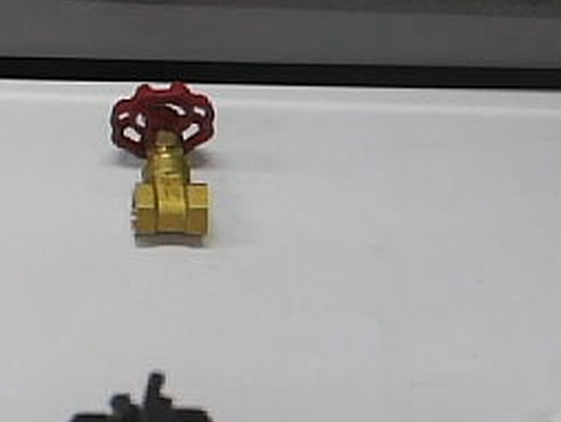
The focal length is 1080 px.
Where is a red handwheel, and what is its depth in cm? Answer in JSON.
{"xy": [153, 111], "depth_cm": 52.6}
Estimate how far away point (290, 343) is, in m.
0.464
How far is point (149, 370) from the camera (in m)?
0.448
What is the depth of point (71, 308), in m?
0.472
